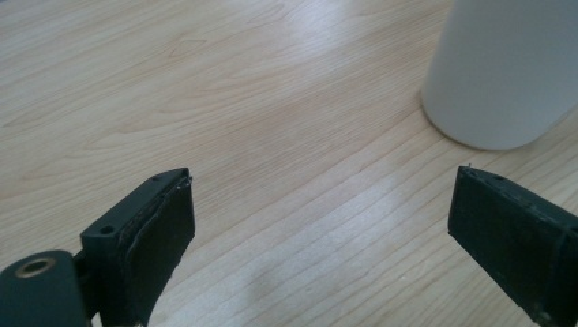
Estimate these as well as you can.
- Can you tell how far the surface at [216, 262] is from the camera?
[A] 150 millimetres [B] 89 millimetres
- A
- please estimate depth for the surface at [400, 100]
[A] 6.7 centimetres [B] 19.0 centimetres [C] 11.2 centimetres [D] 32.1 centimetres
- B
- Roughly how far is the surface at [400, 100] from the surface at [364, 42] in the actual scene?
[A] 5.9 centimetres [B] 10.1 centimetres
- A
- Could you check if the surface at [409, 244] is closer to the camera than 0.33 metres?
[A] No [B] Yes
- B
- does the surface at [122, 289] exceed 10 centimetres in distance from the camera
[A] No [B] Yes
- A
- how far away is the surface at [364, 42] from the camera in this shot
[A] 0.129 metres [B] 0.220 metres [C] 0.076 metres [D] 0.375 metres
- B
